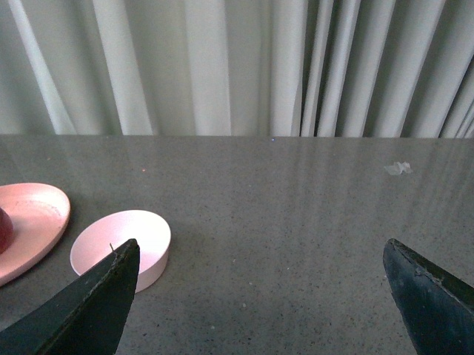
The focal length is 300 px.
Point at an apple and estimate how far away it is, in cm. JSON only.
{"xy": [5, 222], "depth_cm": 41.0}
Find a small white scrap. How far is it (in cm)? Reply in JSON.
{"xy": [398, 168], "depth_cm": 59.3}
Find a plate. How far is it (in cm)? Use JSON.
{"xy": [38, 207], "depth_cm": 48.2}
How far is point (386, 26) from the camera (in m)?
0.549
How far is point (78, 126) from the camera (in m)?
0.735
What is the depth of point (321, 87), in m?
0.648
